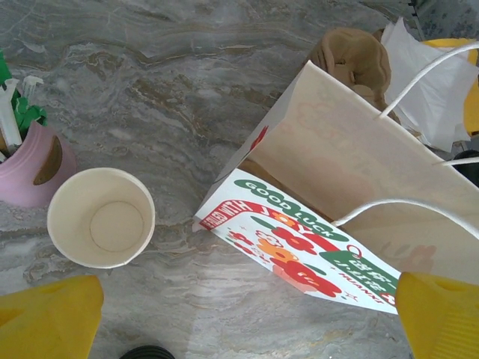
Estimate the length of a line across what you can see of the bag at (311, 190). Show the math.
Physical size: about 23.5 cm
Endpoints: (203, 201), (463, 177)
Size in the image = sqrt((463 - 203)^2 + (201 - 177)^2) = 261 px
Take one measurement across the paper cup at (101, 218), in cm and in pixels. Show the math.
Physical size: about 8.8 cm
Endpoints: (101, 168), (101, 268)
Size in the image = 268 - 168 = 100 px
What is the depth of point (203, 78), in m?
0.495
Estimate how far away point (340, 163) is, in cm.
31.2
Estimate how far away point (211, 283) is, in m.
0.421
